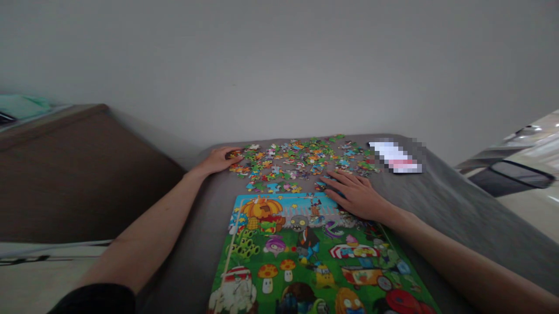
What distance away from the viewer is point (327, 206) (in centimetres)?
29.6

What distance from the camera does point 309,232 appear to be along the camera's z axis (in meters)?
0.256

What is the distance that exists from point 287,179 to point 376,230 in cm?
21.2

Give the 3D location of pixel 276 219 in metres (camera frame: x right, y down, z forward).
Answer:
(-0.015, 0.163, 0.278)

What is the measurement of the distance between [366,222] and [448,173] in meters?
0.282

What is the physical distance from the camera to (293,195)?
319 millimetres

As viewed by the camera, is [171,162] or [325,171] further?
[171,162]

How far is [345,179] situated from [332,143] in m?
0.187

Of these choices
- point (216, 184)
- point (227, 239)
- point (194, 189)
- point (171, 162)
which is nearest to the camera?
point (227, 239)

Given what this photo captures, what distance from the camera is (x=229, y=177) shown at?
0.364m

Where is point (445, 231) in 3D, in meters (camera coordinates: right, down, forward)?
(0.291, 0.176, 0.252)

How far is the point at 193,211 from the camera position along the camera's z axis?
289mm

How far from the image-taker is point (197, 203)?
304mm

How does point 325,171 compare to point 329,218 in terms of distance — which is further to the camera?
point 325,171

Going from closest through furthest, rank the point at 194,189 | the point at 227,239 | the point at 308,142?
1. the point at 227,239
2. the point at 194,189
3. the point at 308,142

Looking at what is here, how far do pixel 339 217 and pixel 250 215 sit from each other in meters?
0.177

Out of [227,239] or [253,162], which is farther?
[253,162]

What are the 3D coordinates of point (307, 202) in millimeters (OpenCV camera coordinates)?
(52, 129, 305)

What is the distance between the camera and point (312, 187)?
335 millimetres

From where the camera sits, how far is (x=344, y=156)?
1.347 ft

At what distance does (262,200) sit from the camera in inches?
12.30

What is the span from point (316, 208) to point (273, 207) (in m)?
0.091

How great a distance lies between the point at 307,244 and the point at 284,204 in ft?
0.318
